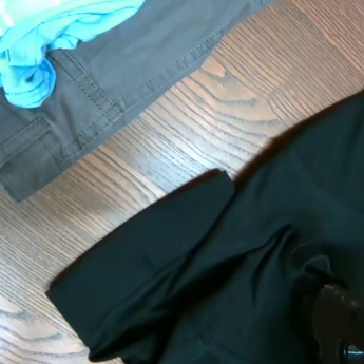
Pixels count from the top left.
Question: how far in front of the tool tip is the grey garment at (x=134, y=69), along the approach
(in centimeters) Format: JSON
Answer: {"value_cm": 17.4}

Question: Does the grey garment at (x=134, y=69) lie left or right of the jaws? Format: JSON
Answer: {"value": "left"}

